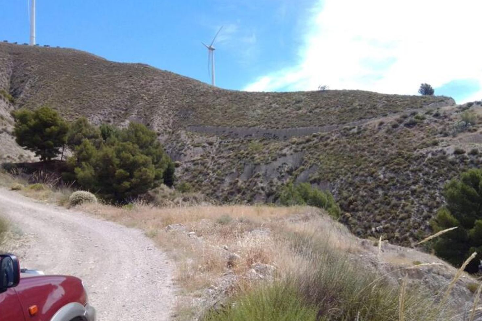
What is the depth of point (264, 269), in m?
6.348
